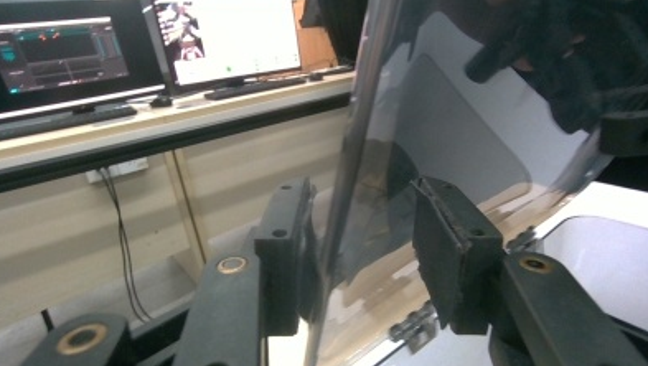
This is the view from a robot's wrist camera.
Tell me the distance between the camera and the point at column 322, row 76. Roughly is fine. Roughly 1.7 m.
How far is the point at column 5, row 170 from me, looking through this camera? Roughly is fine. The point at column 5, row 170 sits about 0.7 m away.
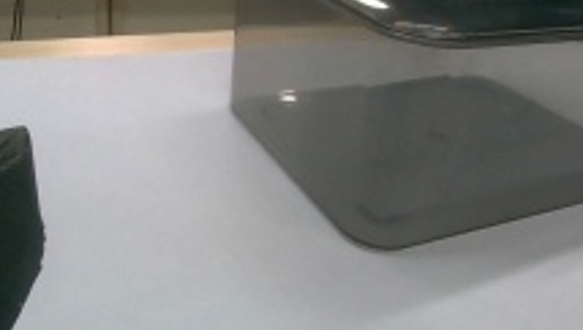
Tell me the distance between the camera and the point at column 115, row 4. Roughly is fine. Roughly 1.5 m.
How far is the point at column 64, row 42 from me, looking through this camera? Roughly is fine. The point at column 64, row 42 sits about 0.5 m away.
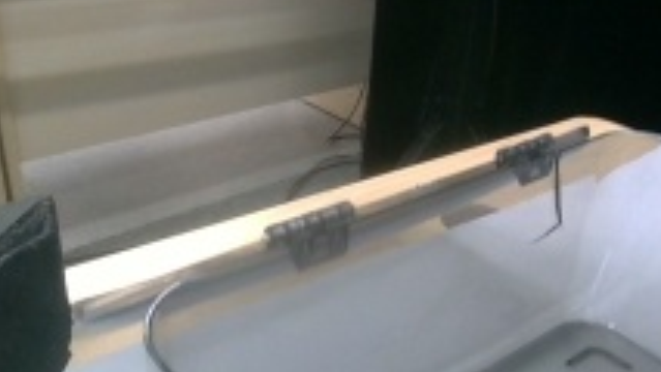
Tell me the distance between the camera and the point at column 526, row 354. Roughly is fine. Roughly 0.3 m.
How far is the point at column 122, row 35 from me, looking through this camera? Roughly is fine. The point at column 122, row 35 sits about 1.4 m away.
